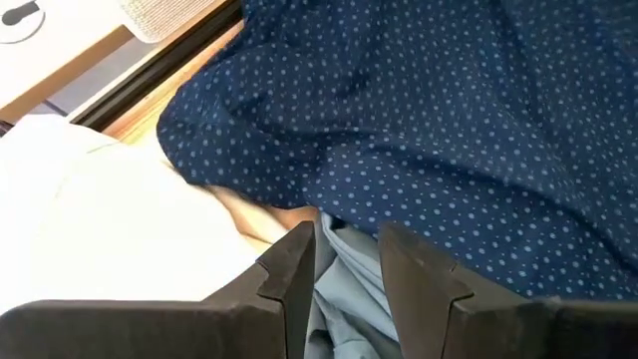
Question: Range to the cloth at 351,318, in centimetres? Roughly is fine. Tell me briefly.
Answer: From the lens, the cloth at 351,318 is about 28cm away.

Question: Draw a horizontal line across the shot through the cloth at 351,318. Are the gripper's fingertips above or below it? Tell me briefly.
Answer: In the shot, the gripper's fingertips are above the cloth at 351,318.

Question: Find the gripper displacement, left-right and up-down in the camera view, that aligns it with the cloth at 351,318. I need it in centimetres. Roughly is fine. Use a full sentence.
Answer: Lining the jaws up with the cloth at 351,318 requires a translation of 2cm right and 15cm down.

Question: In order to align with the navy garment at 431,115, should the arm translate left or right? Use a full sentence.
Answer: To grasp the navy garment at 431,115, the jaws have to slide right.

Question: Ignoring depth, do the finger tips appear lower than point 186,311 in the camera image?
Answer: No.

